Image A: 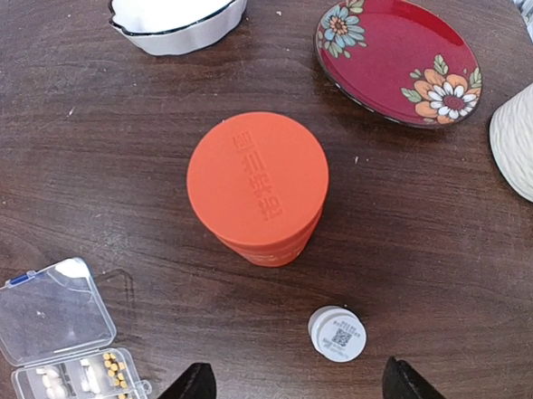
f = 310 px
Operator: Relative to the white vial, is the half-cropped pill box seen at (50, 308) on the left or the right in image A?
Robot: Left
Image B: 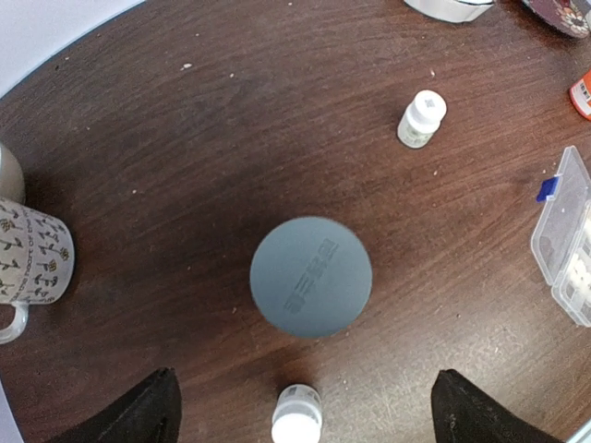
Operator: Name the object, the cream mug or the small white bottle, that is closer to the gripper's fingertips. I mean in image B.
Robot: The small white bottle
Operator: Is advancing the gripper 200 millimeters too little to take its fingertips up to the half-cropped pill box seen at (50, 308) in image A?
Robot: No
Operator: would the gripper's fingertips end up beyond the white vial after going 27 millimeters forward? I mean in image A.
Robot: No
